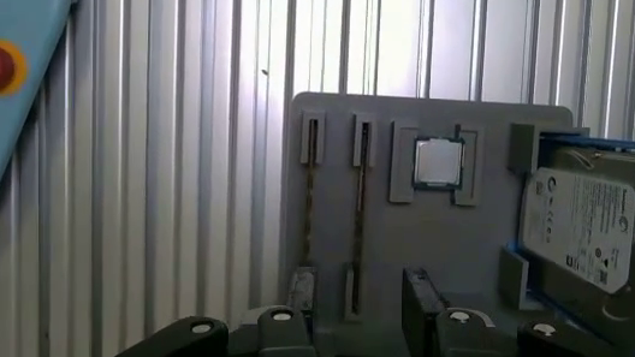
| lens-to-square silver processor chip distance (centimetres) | 33.6 |
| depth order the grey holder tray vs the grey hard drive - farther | grey holder tray |
